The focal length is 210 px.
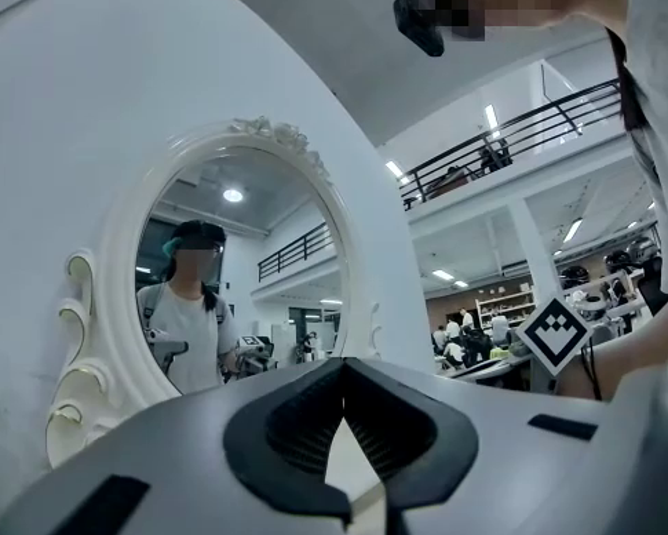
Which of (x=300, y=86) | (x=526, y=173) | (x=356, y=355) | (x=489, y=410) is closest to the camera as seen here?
(x=489, y=410)

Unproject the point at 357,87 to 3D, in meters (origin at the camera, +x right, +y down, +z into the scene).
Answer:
(0.401, -3.202, 2.935)

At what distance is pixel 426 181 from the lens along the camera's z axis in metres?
3.301

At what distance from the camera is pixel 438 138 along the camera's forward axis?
3684 millimetres

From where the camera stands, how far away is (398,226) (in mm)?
1001

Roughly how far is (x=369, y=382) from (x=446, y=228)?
3.118 m

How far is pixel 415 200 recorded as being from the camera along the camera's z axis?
10.478 ft

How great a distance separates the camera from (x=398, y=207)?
112.7 cm

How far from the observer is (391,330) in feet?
2.029

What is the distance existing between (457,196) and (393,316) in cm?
262.4

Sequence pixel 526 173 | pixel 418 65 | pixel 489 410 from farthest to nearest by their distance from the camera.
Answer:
pixel 418 65, pixel 526 173, pixel 489 410

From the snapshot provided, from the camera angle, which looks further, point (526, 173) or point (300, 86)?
point (526, 173)

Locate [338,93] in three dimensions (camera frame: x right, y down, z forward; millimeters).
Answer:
(56, -3153, 3043)

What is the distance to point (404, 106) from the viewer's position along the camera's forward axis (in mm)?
3168

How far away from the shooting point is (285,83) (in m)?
0.599

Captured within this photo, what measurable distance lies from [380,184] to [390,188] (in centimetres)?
16.3

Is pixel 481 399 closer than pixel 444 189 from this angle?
Yes

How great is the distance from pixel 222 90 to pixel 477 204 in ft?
9.779

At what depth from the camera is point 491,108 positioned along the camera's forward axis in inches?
113.75

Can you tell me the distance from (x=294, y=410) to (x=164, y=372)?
0.274 meters

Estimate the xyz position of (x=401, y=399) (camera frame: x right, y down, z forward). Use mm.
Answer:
(23, 46, 64)

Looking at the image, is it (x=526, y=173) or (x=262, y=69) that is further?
(x=526, y=173)
